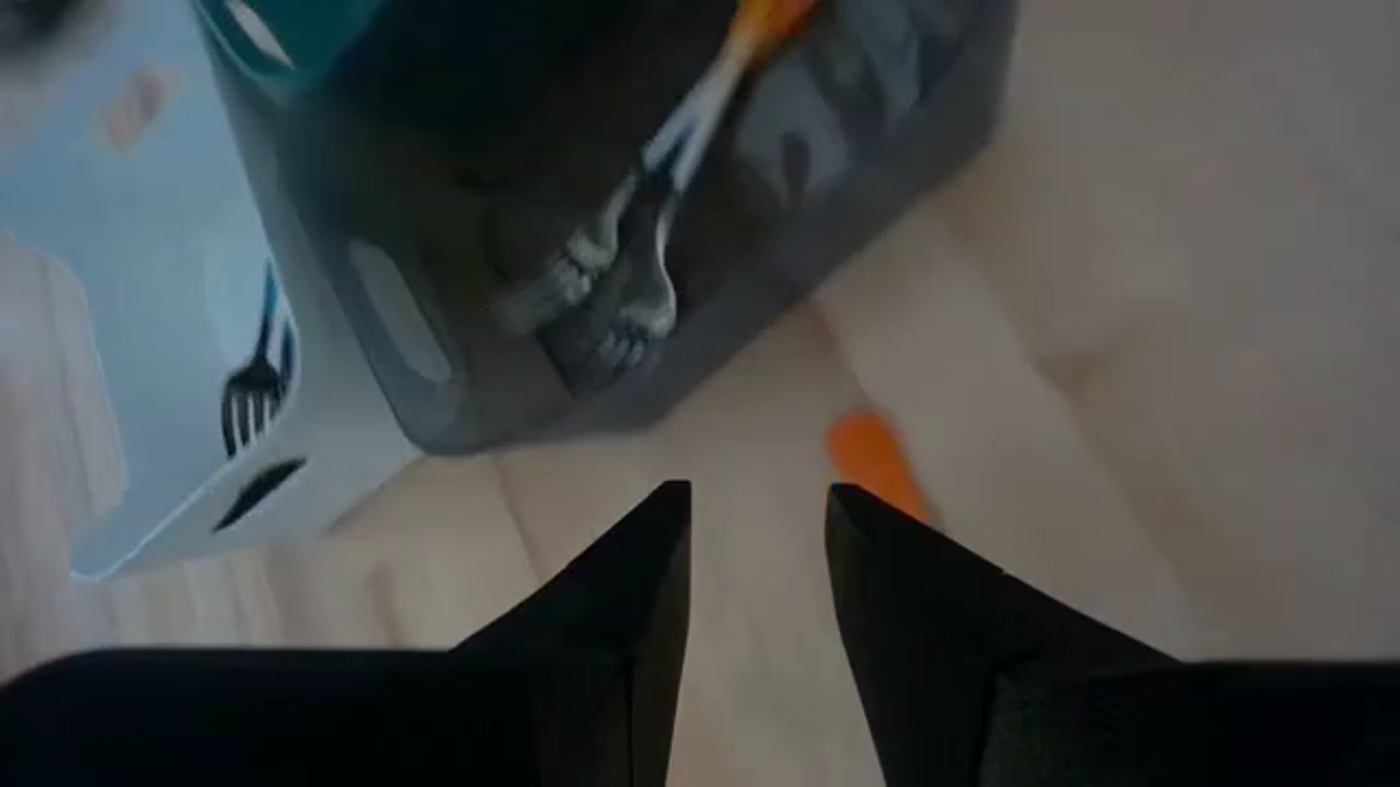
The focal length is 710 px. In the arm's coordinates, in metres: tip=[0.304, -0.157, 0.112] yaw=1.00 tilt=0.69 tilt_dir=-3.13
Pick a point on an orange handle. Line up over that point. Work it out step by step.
Orange handle: at (880, 466)
Where the gripper would land: (898, 535)
Error right in the picture ≈ -0.004 m
Error up in the picture ≈ 0.020 m
Picture right, in the arm's axes = (cos(yaw), sin(yaw)) = (cos(1.00), sin(1.00)) = (0.540, 0.841)
Picture up, in the arm's axes = (-sin(yaw), cos(yaw)) = (-0.841, 0.540)
Move = error right · picture right + error up · picture up = -0.004 · (0.540, 0.841) + 0.020 · (-0.841, 0.540) = (-0.019, 0.007) m
Goal = tip + move = (0.304, -0.157) + (-0.019, 0.007) = (0.285, -0.150) m
Distance to move = √((-0.019)² + 0.007²) = 0.02025 m
Lined up before the move (within 0.02 m)? 0.02025 ≥ 0.02, so no
